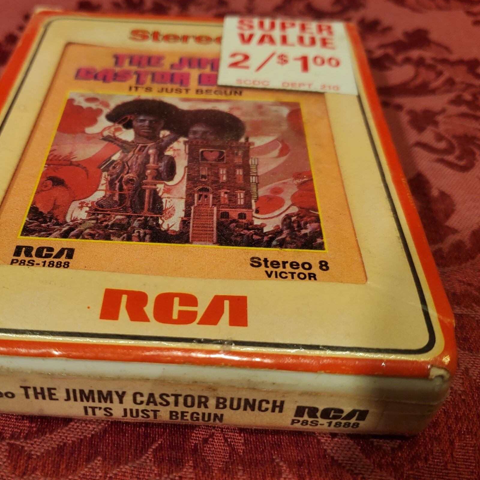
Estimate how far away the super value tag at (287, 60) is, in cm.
17.3
